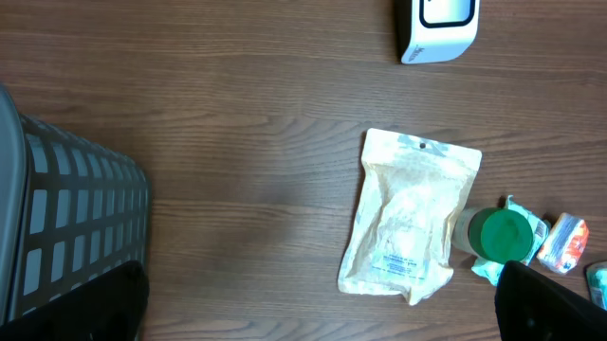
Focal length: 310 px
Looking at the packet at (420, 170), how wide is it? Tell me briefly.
The estimated width of the packet at (420, 170) is 13.2 centimeters.
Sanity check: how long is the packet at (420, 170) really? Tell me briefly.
The actual length of the packet at (420, 170) is close to 21.6 centimeters.
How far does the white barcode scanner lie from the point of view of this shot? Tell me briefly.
The white barcode scanner is at a depth of 38.5 centimeters.
